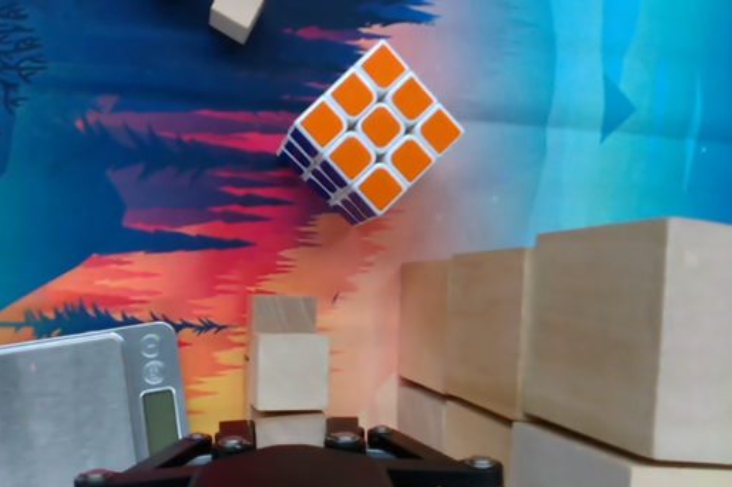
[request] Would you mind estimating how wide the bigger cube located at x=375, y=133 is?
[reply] ~7.1 centimetres
